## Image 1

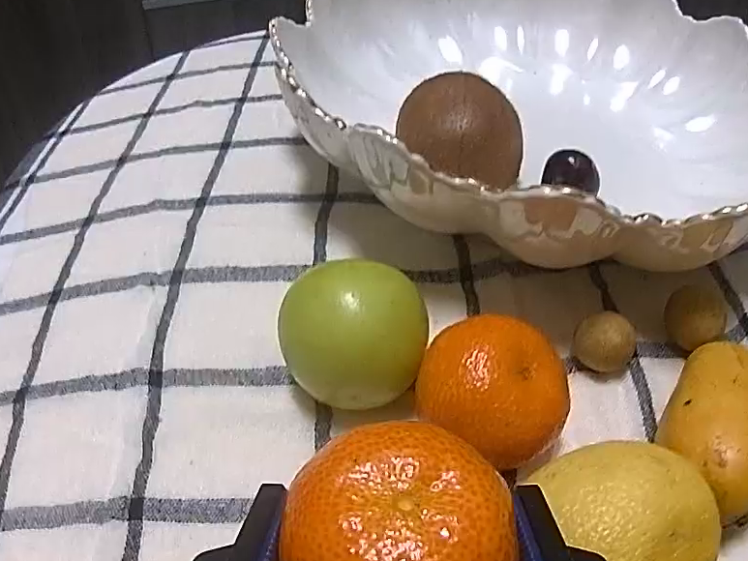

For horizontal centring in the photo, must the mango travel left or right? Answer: left
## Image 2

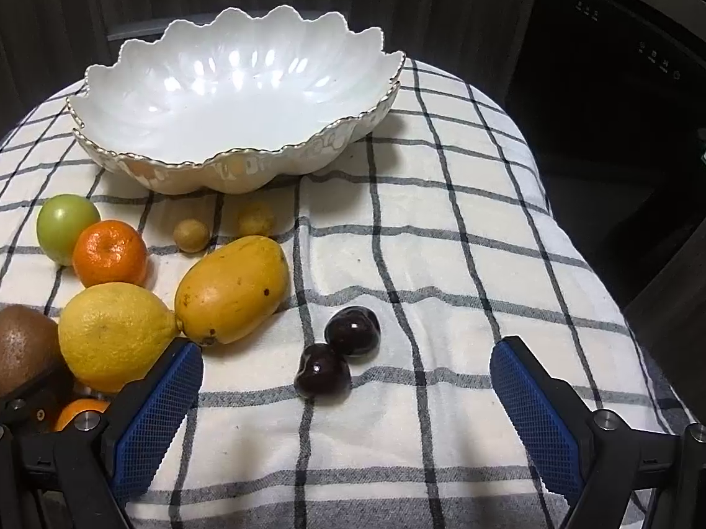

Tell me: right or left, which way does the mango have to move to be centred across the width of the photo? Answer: right
